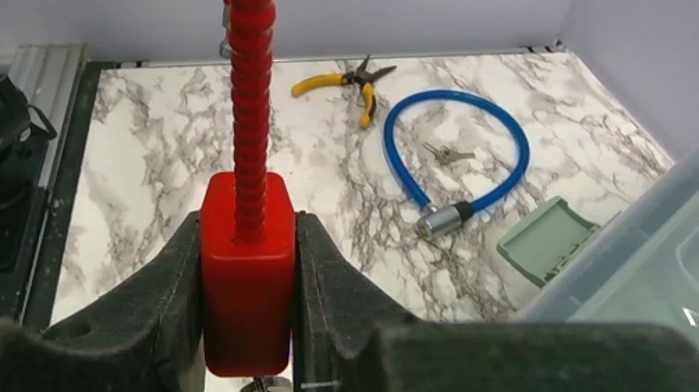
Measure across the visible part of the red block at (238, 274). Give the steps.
Real size ≈ 1.7 cm
Edge pixels: (202, 274), (293, 274)
Size in pixels = 293 - 202 = 91 px
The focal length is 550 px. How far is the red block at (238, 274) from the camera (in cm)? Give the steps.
Depth = focal length · real size / size in pixels = 550 · 1.7 / 91 = 10.3 cm
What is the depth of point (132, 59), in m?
0.823
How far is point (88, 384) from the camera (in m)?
0.050
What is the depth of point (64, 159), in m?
0.638
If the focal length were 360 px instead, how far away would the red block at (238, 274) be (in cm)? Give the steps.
Depth = focal length · real size / size in pixels = 360 · 1.7 / 91 = 6.7 cm
